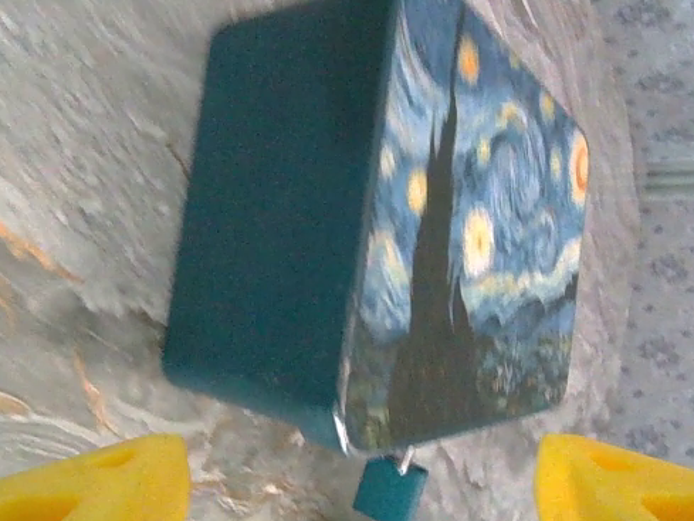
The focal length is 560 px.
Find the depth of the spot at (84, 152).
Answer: 6.0 inches, roughly.
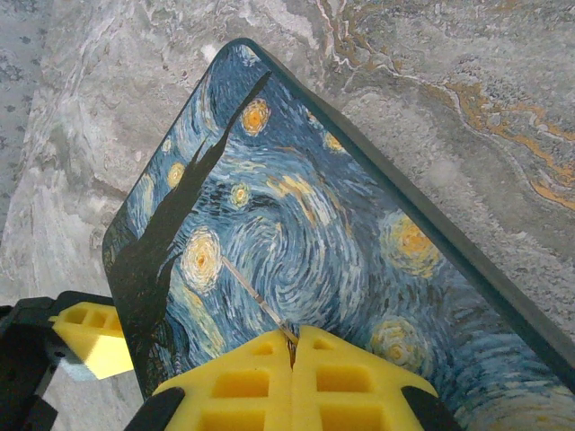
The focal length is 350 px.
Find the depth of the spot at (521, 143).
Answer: 5.4 inches, roughly.
